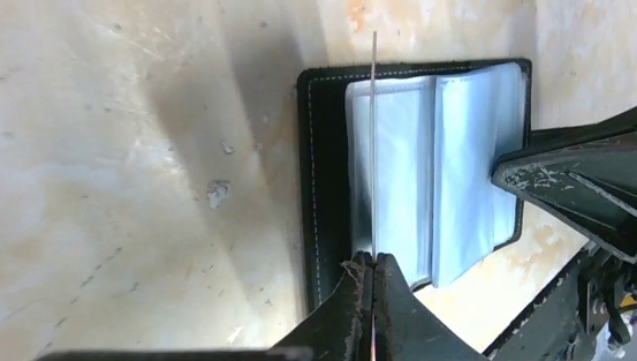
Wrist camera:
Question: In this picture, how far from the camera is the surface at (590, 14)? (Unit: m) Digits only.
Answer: 0.306

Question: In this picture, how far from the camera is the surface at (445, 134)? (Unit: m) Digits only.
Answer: 0.215

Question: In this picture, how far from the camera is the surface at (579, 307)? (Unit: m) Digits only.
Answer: 0.373

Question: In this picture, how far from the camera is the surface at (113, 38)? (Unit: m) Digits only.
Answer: 0.135

